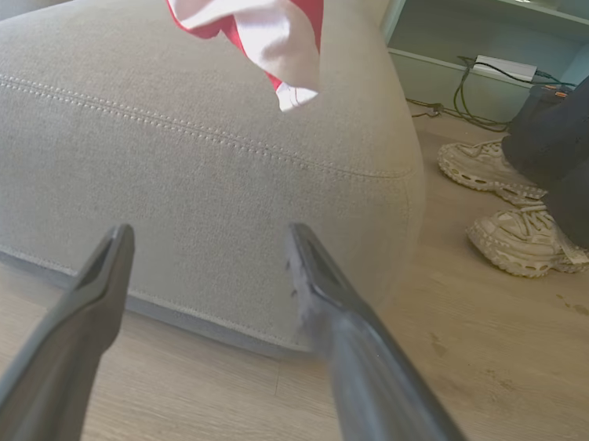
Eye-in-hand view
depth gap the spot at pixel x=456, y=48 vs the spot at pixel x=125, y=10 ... 112.4 cm
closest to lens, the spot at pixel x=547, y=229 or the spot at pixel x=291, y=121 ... The spot at pixel x=291, y=121
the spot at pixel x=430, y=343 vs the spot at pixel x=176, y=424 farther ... The spot at pixel x=430, y=343
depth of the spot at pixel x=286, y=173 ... 34.5 cm
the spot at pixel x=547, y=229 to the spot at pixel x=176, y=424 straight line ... 81.4 cm
